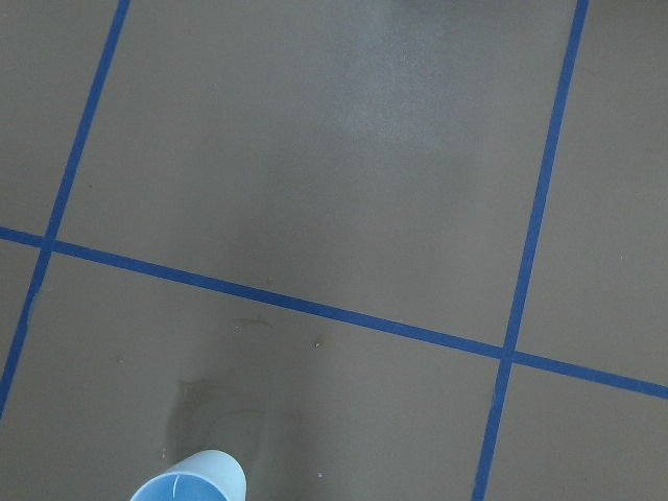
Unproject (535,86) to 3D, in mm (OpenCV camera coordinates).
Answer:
(177, -142, 421)

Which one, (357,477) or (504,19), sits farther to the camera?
(504,19)

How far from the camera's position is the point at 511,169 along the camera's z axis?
1.358 ft

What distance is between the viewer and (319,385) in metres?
0.396

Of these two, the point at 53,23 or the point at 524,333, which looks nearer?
the point at 524,333

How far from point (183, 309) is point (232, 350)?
5.3 cm

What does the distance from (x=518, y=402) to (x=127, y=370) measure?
0.323 m

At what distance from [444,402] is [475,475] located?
0.206 ft

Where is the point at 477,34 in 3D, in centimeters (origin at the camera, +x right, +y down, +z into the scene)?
(12.7, -18.9, 42.6)

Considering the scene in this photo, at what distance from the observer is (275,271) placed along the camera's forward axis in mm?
405

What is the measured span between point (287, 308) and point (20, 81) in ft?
1.014

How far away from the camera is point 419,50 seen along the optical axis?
0.424 metres

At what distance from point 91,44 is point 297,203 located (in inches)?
9.17

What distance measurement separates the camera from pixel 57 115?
419 mm

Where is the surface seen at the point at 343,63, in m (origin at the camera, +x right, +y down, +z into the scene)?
(0.008, -0.163, 0.423)

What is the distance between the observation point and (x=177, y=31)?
0.426 m

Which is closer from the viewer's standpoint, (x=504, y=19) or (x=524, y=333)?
(x=524, y=333)

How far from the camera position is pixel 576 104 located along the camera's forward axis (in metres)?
0.419

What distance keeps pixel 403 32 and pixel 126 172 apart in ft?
0.888

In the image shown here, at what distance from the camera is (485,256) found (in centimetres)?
40.7

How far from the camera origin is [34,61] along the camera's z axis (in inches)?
16.67
